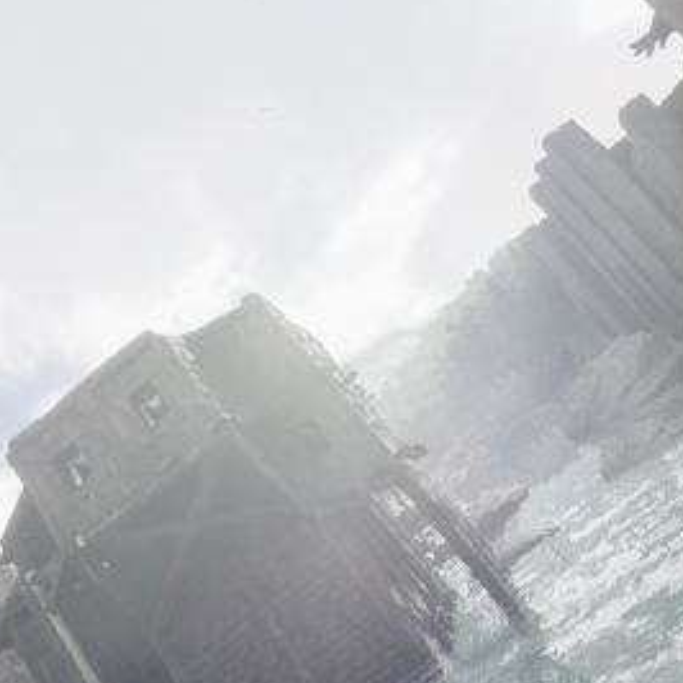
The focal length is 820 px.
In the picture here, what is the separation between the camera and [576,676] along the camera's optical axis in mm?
13349

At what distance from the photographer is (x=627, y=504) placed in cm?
2417

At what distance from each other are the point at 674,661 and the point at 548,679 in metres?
3.25

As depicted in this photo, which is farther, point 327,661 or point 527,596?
point 527,596

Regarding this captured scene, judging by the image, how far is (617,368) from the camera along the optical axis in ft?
122

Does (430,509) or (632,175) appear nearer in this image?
(430,509)

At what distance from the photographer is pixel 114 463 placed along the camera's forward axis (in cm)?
1898

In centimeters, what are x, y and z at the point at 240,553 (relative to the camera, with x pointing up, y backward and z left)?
(-520, -2030, 253)

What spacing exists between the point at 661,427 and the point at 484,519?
763cm

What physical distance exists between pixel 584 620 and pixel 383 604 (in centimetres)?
501

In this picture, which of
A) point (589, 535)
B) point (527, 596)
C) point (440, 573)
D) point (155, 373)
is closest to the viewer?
point (155, 373)

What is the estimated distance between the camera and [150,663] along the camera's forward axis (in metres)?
22.7

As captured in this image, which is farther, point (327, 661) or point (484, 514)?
point (484, 514)

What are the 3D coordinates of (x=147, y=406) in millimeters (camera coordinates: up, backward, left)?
(-1787, -22324, 5340)

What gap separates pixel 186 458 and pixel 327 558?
4.28 m

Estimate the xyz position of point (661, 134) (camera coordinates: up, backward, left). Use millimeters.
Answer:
(8868, -35560, -13615)

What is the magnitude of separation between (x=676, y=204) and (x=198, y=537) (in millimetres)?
29267

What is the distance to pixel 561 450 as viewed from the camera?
1927 inches

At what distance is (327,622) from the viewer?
19.7 m

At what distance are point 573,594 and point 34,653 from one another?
15.0 metres

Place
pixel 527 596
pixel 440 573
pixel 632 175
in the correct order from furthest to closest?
pixel 632 175 → pixel 440 573 → pixel 527 596

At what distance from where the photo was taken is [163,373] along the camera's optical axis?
19.2 m

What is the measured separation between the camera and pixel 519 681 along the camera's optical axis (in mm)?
15026
